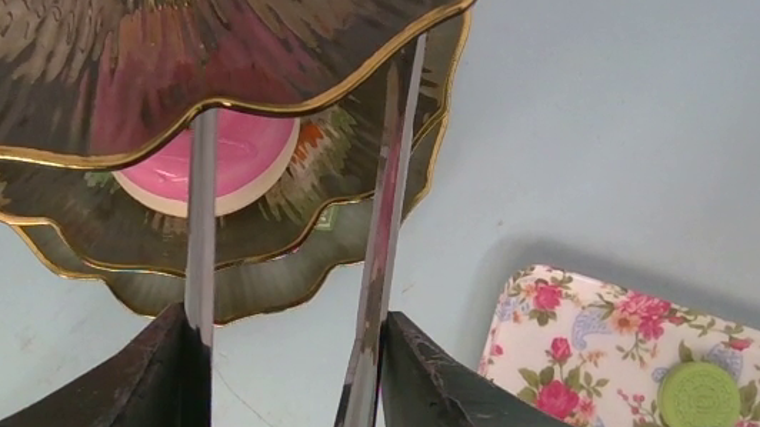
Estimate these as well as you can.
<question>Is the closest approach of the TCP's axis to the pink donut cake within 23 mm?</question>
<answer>yes</answer>
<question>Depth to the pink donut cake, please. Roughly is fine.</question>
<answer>200 mm</answer>
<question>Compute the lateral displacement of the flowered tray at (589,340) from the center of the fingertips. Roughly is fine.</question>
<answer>right by 169 mm</answer>
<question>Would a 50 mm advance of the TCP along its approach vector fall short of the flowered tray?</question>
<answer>yes</answer>
